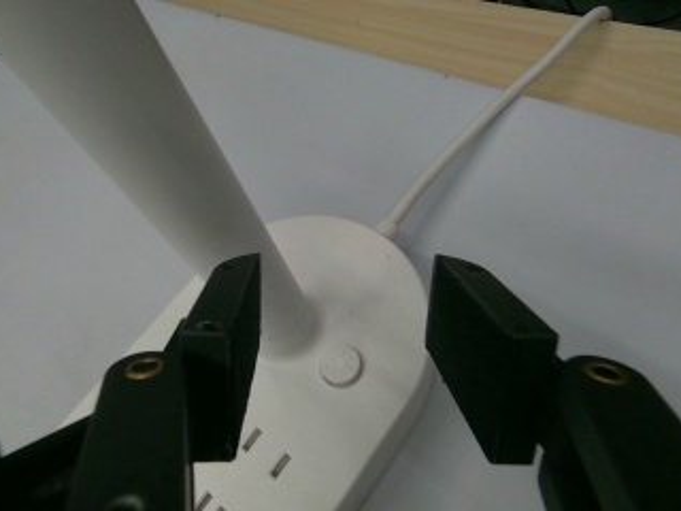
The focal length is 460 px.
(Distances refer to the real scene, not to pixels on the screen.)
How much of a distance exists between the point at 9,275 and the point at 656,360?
1.030 feet

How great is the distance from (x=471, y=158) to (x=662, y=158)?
0.248 ft

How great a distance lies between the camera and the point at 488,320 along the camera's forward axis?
0.077 meters

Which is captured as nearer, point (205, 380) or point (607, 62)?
point (205, 380)

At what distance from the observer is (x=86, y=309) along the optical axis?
0.747 ft

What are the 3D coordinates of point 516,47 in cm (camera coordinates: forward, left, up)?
(28.3, -10.3, 12.3)

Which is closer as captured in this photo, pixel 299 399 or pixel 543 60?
pixel 299 399

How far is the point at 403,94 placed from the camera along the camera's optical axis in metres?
0.259

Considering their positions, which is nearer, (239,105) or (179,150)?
(179,150)

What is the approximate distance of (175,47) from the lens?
341mm

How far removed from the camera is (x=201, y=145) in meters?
0.091

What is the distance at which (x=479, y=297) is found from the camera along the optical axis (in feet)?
0.271

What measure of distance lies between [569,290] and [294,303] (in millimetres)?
108

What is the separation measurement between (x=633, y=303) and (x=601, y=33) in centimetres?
18.5

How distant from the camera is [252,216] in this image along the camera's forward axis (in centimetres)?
9.3

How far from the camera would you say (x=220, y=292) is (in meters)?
0.078

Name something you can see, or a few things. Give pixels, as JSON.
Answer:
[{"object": "cord", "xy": [475, 133]}]

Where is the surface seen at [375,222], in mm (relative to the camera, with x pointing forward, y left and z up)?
(218, -16, 15)
